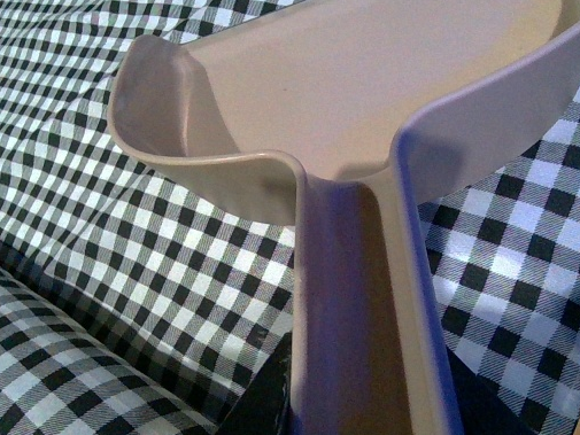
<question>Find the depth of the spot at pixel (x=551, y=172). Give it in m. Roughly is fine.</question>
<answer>0.18</answer>
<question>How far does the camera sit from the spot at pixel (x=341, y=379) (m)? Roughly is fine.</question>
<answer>0.09</answer>
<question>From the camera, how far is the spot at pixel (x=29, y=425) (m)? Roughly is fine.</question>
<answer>0.17</answer>
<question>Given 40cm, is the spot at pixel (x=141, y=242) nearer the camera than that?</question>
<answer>yes</answer>
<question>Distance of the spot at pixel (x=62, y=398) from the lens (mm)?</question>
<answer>179</answer>
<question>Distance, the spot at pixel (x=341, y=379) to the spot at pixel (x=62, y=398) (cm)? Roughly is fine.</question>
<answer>14</answer>
